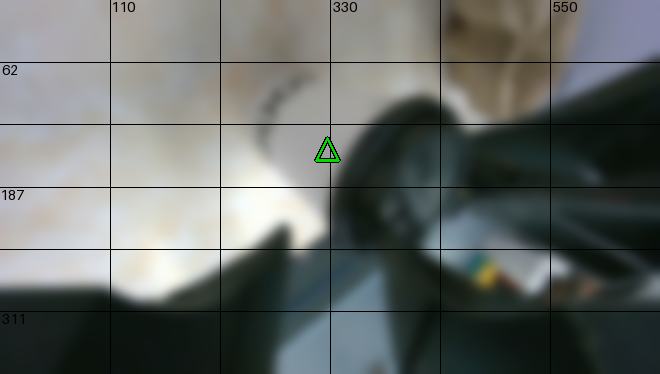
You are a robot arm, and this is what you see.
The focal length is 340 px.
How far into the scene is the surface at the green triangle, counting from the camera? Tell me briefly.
Somewhere near 155 millimetres.
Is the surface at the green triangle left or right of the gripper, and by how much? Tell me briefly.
Roughly 4 millimetres left for the surface at the green triangle.
